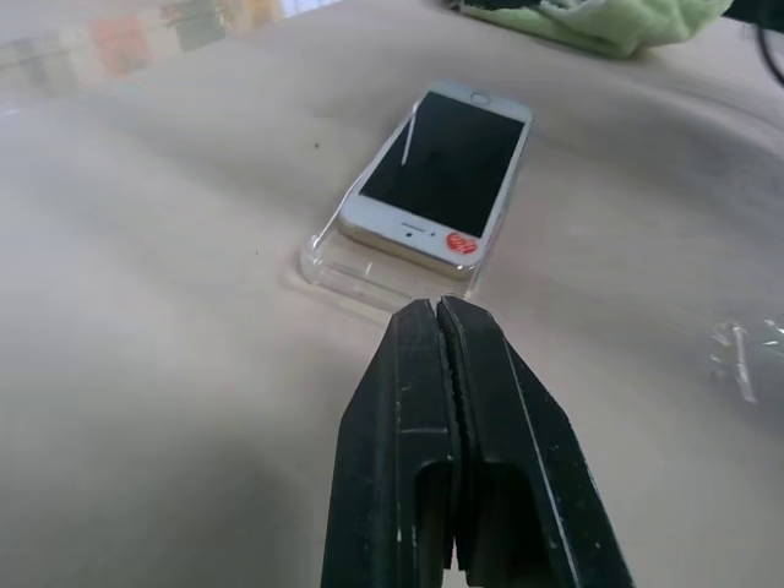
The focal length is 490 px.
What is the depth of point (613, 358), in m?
0.155
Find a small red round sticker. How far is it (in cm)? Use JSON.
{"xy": [461, 244], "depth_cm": 17.3}
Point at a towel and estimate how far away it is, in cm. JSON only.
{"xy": [605, 27], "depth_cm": 33.6}
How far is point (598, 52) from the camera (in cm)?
35.9
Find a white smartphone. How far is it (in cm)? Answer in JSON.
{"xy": [429, 201], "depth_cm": 18.7}
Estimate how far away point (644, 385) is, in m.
0.149
